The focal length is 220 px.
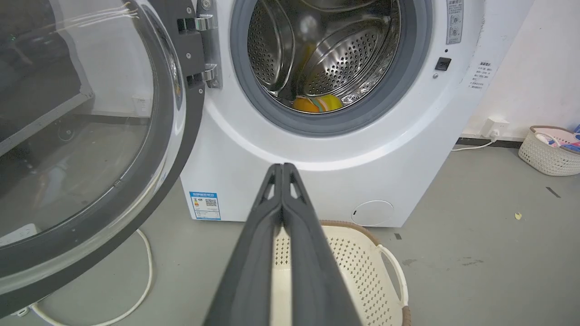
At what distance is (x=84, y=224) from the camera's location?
266 mm

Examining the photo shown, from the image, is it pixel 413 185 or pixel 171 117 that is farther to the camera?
pixel 413 185

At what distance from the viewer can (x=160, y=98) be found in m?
0.258

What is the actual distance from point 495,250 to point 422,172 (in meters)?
0.440

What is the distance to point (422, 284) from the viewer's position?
1.915ft

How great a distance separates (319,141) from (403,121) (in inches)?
7.29

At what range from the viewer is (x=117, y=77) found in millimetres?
263

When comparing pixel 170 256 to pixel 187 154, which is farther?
pixel 170 256

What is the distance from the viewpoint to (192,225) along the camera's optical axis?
65.1cm

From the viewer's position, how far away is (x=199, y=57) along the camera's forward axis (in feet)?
1.145

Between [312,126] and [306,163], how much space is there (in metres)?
0.092

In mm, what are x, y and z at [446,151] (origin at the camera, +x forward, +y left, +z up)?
(504, -360, 46)

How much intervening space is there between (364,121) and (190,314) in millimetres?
568

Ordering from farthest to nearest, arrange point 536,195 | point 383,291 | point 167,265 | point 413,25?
point 536,195
point 167,265
point 383,291
point 413,25

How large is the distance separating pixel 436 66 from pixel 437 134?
0.470 ft

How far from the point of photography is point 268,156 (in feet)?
1.689

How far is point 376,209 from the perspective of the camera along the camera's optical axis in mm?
623

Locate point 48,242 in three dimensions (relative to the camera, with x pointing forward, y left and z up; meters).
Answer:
(0.245, 0.283, -0.085)

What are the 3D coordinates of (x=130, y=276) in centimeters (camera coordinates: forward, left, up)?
(52.6, 38.8, -25.9)

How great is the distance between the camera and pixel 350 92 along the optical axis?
724mm

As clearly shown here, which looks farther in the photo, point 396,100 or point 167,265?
point 167,265

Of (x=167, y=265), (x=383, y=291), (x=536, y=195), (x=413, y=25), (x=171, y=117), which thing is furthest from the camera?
(x=536, y=195)

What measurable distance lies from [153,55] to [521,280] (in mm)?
1004
